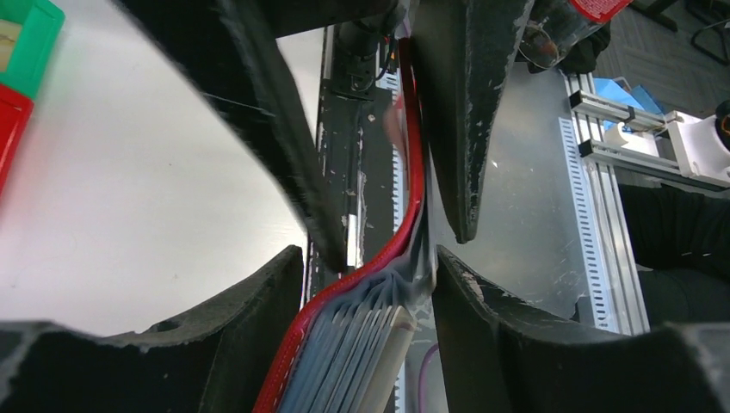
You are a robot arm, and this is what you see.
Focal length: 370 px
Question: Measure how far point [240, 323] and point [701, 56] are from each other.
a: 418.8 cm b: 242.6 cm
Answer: a

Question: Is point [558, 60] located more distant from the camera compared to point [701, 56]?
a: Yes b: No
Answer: b

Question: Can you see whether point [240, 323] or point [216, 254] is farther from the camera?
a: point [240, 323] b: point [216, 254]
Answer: b

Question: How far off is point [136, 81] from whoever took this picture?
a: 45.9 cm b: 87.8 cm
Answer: a

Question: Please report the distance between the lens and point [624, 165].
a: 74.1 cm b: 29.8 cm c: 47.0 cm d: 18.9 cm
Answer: a

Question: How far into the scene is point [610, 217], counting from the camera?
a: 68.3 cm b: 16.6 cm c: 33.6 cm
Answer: a

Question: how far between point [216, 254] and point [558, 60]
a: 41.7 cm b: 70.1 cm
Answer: b

